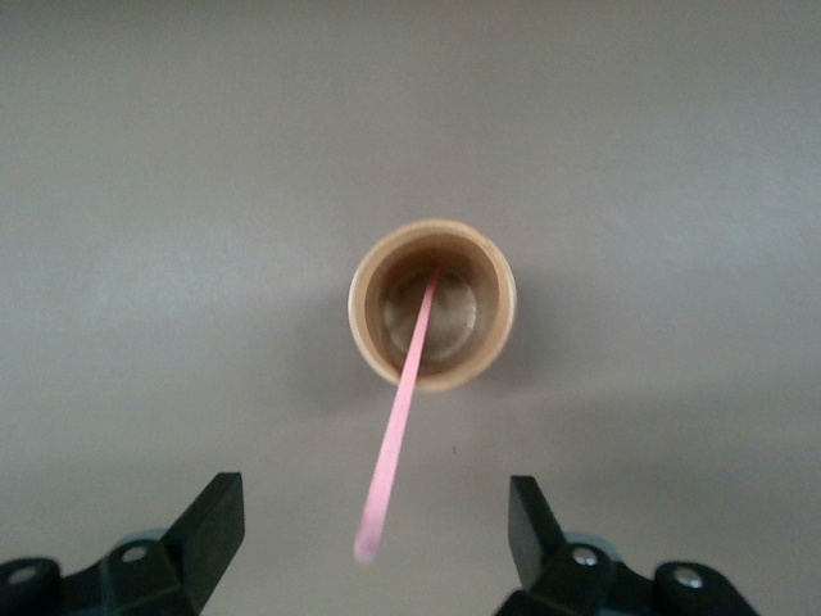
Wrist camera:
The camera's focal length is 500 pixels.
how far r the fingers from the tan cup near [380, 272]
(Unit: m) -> 0.145 metres.
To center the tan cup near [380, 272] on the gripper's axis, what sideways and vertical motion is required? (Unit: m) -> 0.007 metres to the left, 0.067 metres up.
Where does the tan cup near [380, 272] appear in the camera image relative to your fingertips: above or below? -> Above.
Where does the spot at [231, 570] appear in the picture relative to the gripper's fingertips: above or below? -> Below.
